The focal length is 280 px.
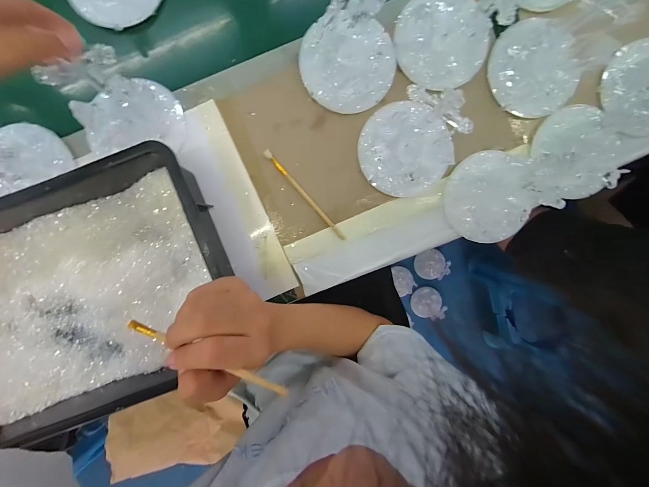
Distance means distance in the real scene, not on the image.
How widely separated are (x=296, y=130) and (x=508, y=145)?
314 millimetres

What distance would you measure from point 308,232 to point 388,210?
12.4 cm

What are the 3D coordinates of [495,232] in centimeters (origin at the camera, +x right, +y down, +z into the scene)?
(24.7, -1.6, 39.9)

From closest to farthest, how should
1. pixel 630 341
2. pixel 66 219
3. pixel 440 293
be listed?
pixel 66 219 → pixel 630 341 → pixel 440 293

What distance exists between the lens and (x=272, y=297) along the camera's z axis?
411mm

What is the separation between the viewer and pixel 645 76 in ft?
1.309

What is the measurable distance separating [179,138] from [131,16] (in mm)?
177

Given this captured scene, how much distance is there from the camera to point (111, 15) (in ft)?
1.220

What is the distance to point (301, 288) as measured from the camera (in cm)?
41.1

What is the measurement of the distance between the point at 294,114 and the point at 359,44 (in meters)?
0.124

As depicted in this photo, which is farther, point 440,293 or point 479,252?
point 440,293

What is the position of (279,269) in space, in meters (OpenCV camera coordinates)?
(-0.067, 0.038, 0.408)

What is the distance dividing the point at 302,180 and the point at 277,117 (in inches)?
3.67

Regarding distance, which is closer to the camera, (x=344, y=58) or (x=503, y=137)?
(x=344, y=58)

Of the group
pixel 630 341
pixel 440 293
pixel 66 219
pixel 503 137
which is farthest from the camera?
pixel 440 293

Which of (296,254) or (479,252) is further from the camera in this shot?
(479,252)

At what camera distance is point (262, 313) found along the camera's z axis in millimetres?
241

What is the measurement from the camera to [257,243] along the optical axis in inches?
15.94

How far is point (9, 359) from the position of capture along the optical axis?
0.385 metres

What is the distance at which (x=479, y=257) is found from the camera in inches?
41.27

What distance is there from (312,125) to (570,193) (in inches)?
14.97

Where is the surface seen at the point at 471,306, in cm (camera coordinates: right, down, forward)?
(61.2, 26.3, 114.4)

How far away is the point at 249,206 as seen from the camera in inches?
15.80
